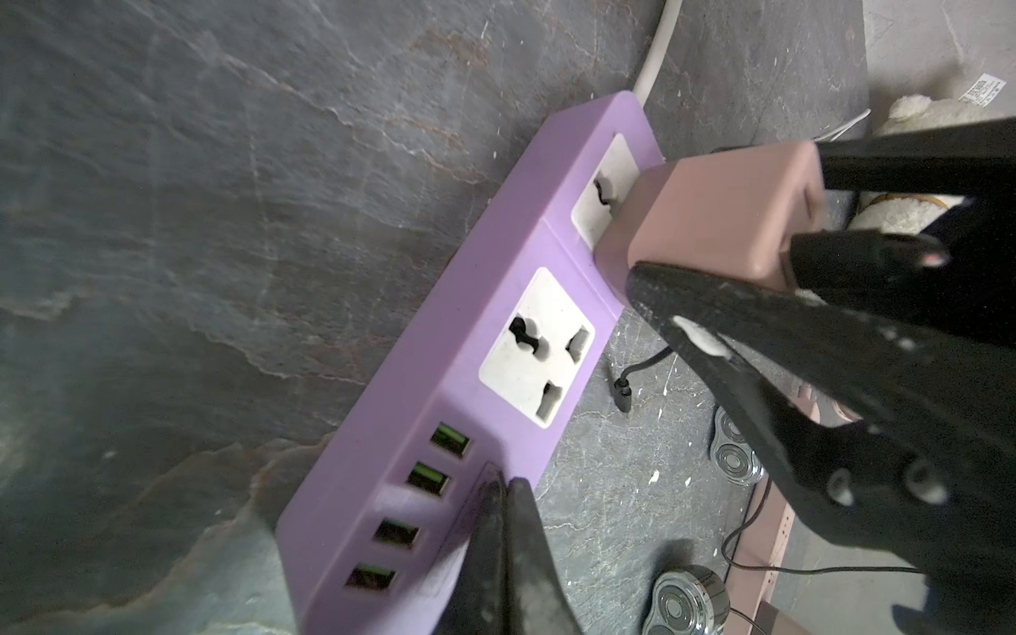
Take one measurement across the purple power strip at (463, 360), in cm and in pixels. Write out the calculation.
Real size ≈ 5.4 cm
Opposite edges: (409, 324), (564, 428)
Apparent size = √((564 − 409)² + (428 − 324)²) = 187 px
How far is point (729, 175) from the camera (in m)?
0.09
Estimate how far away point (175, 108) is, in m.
0.07
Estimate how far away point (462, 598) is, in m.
0.06
